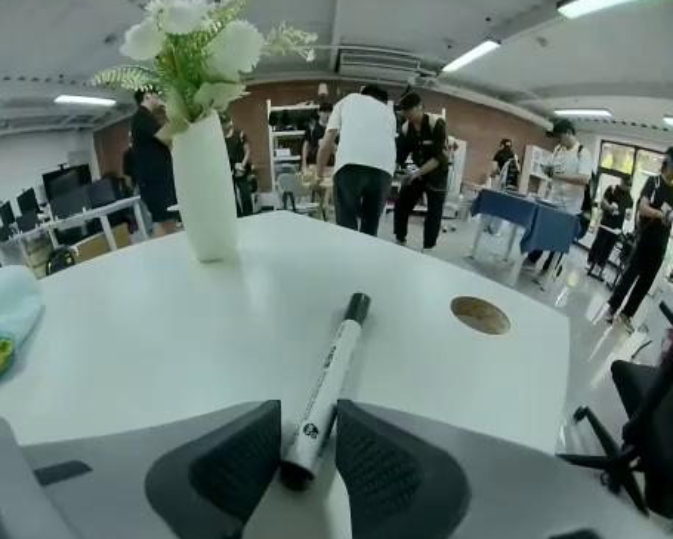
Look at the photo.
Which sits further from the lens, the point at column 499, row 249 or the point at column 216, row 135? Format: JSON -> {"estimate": "point at column 499, row 249"}
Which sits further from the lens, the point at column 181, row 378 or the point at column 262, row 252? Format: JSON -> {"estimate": "point at column 262, row 252"}
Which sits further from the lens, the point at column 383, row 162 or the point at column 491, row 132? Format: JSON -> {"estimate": "point at column 491, row 132"}
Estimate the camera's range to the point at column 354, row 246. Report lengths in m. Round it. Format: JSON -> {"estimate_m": 0.33}
